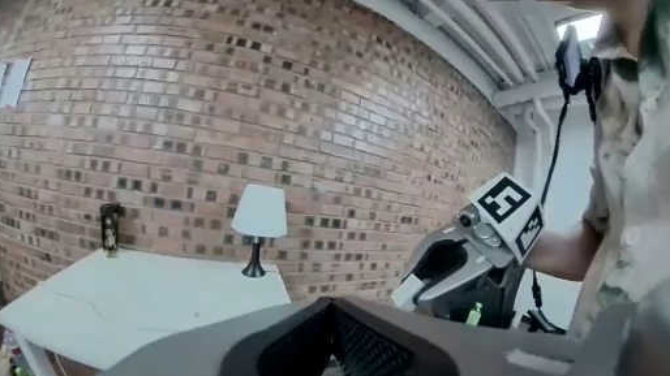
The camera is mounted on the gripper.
please estimate depth for the white shade @ 262,214
Measure in cm. Round it. Spell it out.
=> Sixty-six centimetres
need width of the white shade @ 262,214
Measure in cm. Round it. Spell it out.
=> Seventeen centimetres
